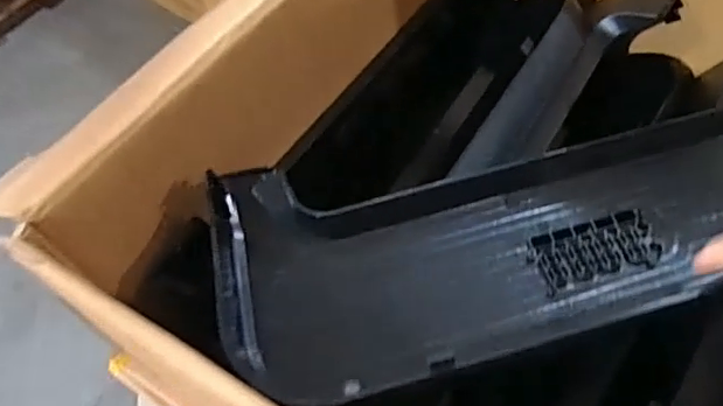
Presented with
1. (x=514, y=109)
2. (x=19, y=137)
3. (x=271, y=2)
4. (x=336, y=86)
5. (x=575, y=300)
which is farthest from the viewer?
(x=19, y=137)

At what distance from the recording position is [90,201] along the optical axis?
437 mm

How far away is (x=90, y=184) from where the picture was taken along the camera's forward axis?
0.425 meters

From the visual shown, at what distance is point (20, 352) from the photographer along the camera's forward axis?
103.1 cm

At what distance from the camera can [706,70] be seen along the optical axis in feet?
2.055

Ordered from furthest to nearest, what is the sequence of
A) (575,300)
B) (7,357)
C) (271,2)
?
(7,357)
(271,2)
(575,300)

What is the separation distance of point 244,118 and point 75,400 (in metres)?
0.580

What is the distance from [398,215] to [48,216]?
0.832 ft

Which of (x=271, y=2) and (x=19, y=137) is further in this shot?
(x=19, y=137)

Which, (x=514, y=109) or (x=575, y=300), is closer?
(x=575, y=300)

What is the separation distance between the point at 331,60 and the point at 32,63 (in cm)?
92.5

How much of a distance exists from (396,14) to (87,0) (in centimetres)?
94.6

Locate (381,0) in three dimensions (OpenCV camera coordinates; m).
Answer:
(0.019, -0.183, 0.586)

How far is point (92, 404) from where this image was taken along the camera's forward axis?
0.925m

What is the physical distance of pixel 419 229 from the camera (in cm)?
47.5

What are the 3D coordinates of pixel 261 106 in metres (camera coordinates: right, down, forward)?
(-0.080, -0.079, 0.549)

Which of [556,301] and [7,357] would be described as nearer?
[556,301]

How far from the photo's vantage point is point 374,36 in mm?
613

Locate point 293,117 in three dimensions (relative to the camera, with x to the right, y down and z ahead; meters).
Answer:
(-0.059, -0.078, 0.599)

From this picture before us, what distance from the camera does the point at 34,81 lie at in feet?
4.305

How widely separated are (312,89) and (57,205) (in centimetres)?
25.2

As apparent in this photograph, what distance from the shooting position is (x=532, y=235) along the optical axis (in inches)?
17.56

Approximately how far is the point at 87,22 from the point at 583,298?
123.2cm
